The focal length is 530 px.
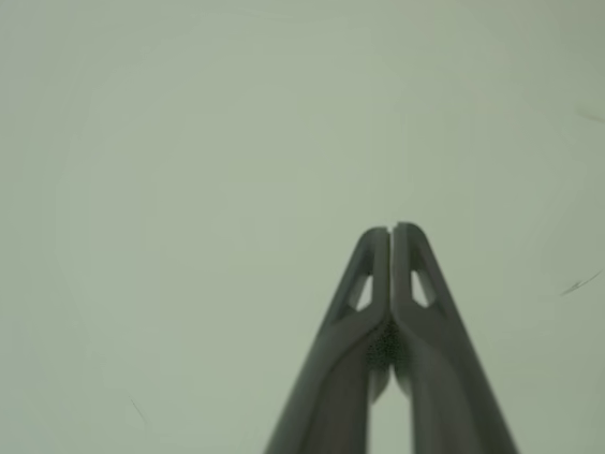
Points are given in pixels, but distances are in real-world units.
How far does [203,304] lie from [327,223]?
183 mm

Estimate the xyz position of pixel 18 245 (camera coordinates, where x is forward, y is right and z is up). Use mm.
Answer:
(611, -306, -20)

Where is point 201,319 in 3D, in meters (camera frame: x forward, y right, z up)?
(0.679, -0.123, -0.115)

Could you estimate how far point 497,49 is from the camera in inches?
20.67

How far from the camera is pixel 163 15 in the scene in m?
0.51

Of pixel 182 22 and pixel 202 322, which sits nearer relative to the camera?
pixel 182 22

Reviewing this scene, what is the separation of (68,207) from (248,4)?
11.23 inches

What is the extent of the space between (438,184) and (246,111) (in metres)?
0.24

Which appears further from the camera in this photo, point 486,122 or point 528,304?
point 528,304

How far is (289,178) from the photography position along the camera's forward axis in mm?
605

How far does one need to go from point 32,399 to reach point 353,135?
0.56 m

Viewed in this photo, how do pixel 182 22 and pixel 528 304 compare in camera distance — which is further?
pixel 528 304

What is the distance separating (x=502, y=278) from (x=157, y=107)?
483mm

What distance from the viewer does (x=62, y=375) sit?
0.73 metres

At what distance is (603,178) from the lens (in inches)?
24.00

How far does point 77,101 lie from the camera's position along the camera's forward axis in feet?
1.75

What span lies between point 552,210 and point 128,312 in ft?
1.77

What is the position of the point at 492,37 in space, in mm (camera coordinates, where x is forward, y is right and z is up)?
(517, 195, 195)

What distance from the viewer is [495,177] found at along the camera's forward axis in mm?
609

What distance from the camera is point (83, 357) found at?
70.6 cm

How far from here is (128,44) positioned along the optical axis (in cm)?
51.5
